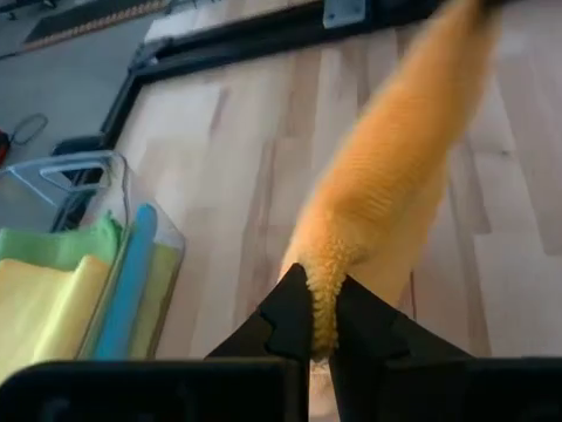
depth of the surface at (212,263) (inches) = 13.6
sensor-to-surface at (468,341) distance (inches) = 9.6
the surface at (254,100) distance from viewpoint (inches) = 17.9
